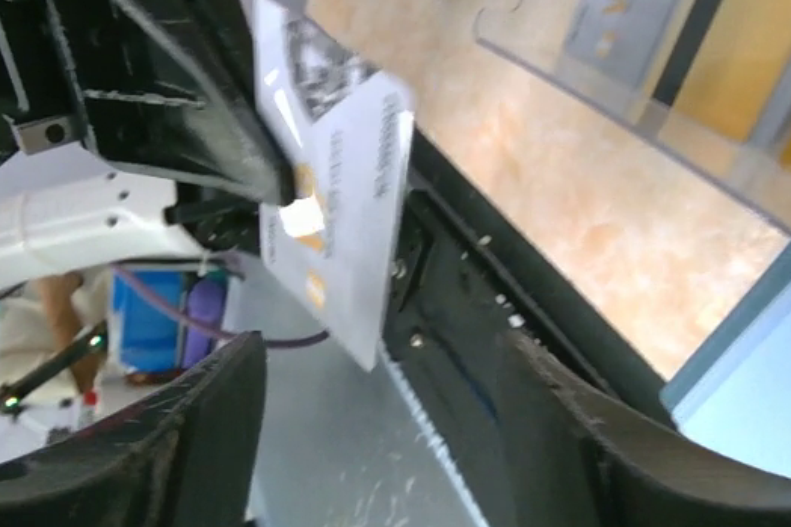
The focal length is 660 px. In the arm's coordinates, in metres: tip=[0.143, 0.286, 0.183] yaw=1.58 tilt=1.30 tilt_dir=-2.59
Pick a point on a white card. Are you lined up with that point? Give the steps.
White card: pixel (337, 112)
Going straight down, the gripper lands at: (789, 333)
Gap right in the picture ≈ 0.006 m (measured parallel to the ground, though from here the point appears left of the landing spot)
Gap up in the picture ≈ 0.050 m
Picture right, in the arm's axes = (cos(yaw), sin(yaw)) = (cos(1.58), sin(1.58)) = (-0.009, 1.000)
Picture up, in the arm's axes = (-sin(yaw), cos(yaw)) = (-1.000, -0.009)
Move = gap right × picture right + gap up × picture up = 0.006 × (-0.009, 1.000) + 0.050 × (-1.000, -0.009) = (-0.050, 0.006) m
Goal = tip + move = (0.143, 0.286) + (-0.050, 0.006) = (0.093, 0.292) m
Length of the move = √((-0.050)² + 0.006²) = 0.050 m
Lined up (within 0.02 m)? 0.050 ≥ 0.02, so no
